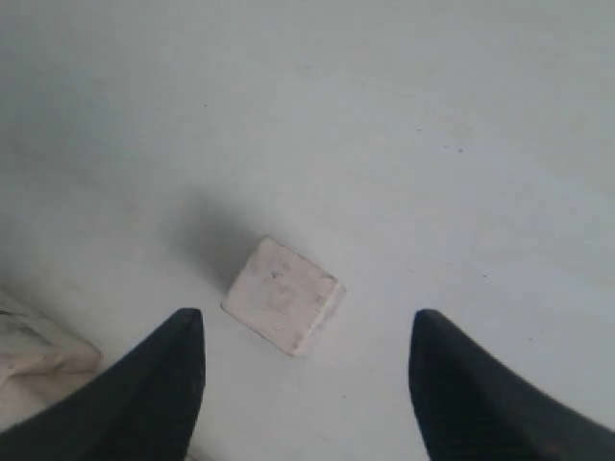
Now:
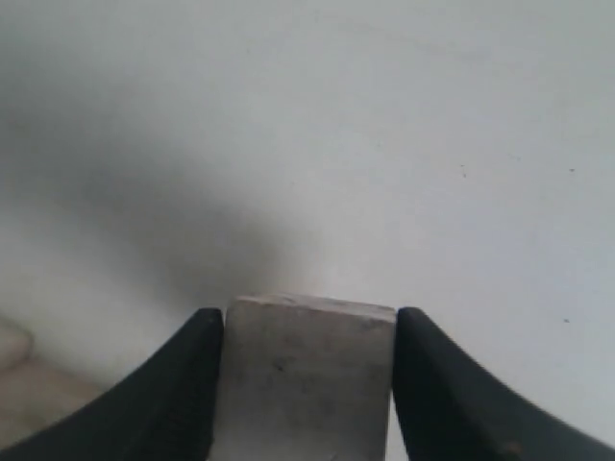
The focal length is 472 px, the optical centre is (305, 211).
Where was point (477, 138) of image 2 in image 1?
[426, 243]
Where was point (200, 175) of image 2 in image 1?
[238, 249]
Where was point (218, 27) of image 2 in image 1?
[266, 158]
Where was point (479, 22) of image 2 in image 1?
[430, 170]
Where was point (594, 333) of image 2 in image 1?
hidden
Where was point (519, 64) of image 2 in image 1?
[456, 198]
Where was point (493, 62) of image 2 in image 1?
[439, 195]
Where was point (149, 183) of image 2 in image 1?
[204, 251]
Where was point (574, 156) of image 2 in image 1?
[494, 262]
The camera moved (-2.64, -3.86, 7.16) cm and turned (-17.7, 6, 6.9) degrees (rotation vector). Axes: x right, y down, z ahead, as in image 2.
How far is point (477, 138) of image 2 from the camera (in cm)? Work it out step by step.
Same point in image 1: (426, 243)
Lens distortion: small
Without the rotation = (426, 243) rotated by (17.7, -6, -6.9) degrees = (371, 84)
Shift in x = 371 − 477 = -106 px
Pixels from centre = 371 − 305 = 66 px
Depth = (focal length × move right − pixels from centre × move ahead) ÷ shift = (472 × (-2.64) − 66 × 7.16) ÷ (-106) = (-1246.08 − 472.56) ÷ (-106) = -1718.64 ÷ (-106) = 16.2 cm
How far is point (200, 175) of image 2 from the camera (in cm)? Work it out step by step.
Same point in image 1: (238, 249)
Lens distortion: small
Without the rotation = (238, 249) rotated by (17.7, -6, -6.9) degrees = (181, 112)
Shift in y = 112 − 175 = -63 px
Pixels from centre = 112 − 211 = -99 px
Depth = (focal length × move down − pixels from centre × move ahead) ÷ shift = (472 × (-3.86) − (-99) × 7.16) ÷ (-63) = (-1821.92 − (-708.84)) ÷ (-63) = -1113.08 ÷ (-63) = 17.7 cm
